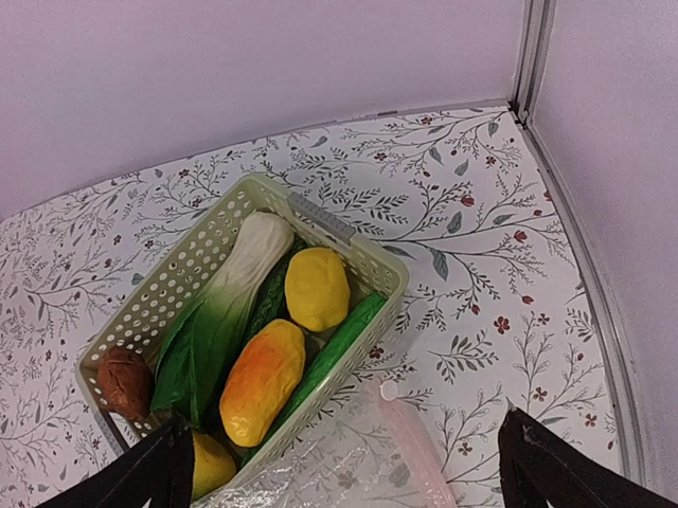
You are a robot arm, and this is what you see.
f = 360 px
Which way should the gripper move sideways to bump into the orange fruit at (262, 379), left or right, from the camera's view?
Left
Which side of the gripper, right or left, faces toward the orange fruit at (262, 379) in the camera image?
Left
